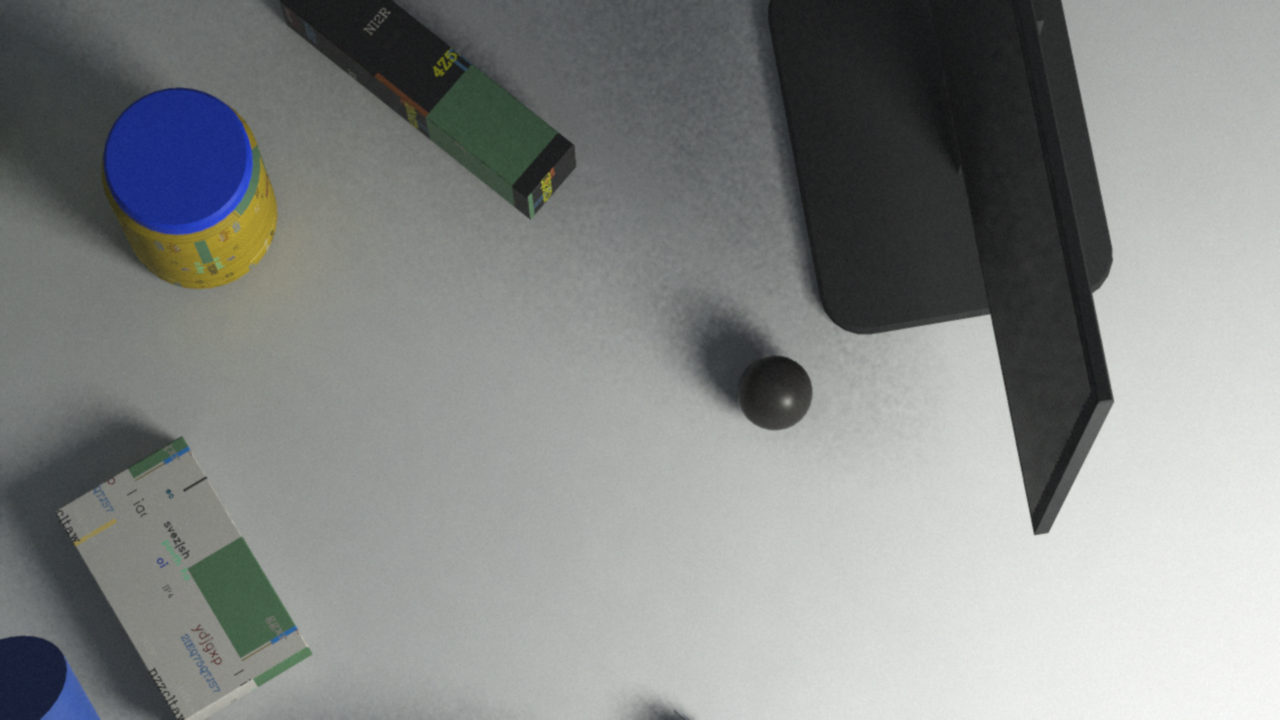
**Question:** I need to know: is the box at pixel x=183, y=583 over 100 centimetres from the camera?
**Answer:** yes

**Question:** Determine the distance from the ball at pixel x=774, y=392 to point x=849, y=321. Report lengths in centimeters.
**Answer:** roughly 7 centimetres

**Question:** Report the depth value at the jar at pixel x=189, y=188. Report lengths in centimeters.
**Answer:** roughly 216 centimetres

